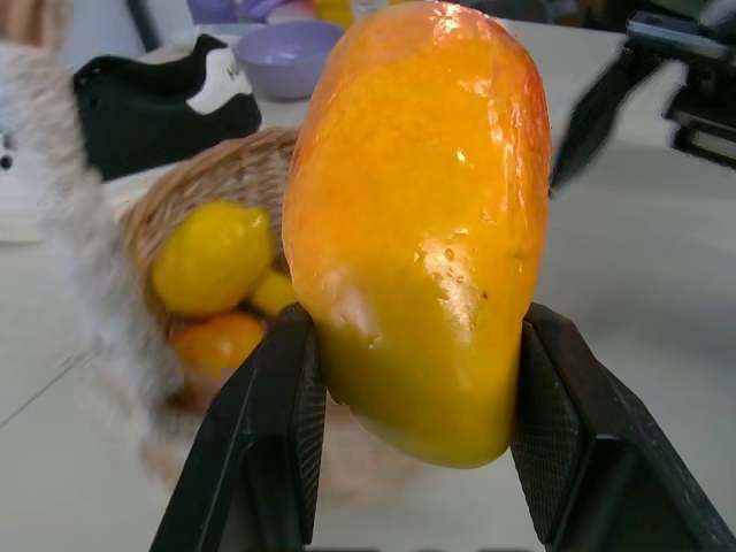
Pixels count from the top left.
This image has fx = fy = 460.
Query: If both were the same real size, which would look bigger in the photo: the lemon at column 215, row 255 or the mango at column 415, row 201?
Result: the mango
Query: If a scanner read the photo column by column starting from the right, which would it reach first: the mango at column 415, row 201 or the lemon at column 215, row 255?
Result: the mango
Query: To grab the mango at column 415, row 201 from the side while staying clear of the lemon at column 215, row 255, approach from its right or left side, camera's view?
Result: right
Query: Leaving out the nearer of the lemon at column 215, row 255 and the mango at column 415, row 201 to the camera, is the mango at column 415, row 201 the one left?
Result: no
